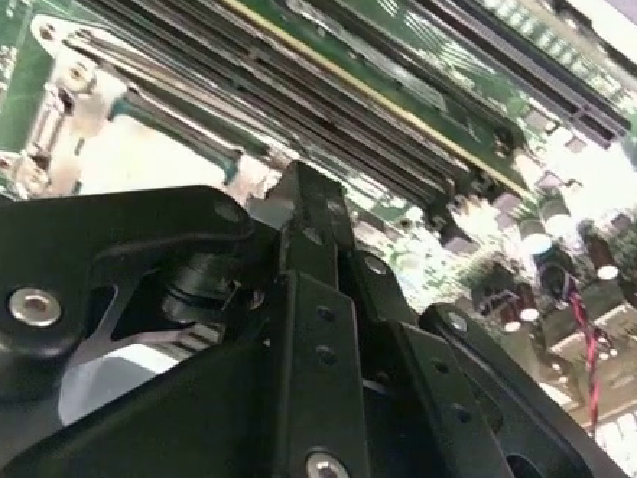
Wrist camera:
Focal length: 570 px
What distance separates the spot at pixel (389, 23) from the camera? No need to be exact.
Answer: 154 mm
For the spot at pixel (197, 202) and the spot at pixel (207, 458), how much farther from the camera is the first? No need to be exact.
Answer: 42 mm
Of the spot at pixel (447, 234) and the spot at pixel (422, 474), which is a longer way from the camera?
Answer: the spot at pixel (447, 234)
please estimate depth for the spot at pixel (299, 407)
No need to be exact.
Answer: 70 mm
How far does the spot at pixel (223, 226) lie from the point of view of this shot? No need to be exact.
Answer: 108 mm
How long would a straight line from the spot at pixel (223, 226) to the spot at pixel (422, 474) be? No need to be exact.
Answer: 55 mm
